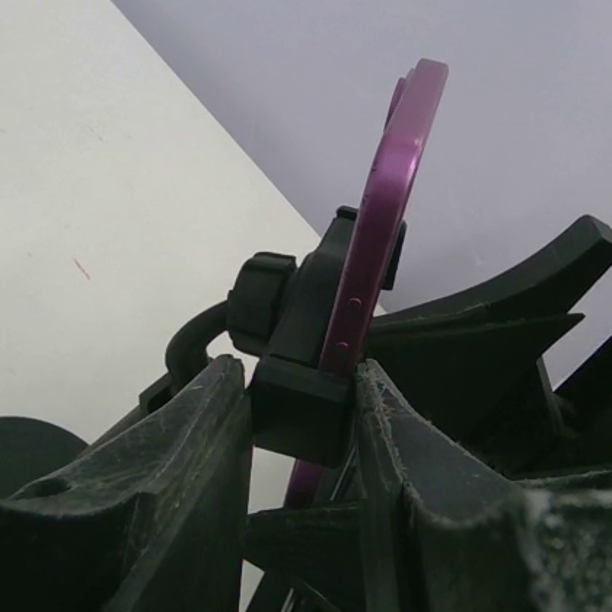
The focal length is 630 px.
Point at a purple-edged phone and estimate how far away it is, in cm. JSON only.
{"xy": [420, 88], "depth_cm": 13.3}
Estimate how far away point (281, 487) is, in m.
0.426
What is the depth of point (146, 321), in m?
0.426
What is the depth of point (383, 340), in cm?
19.6
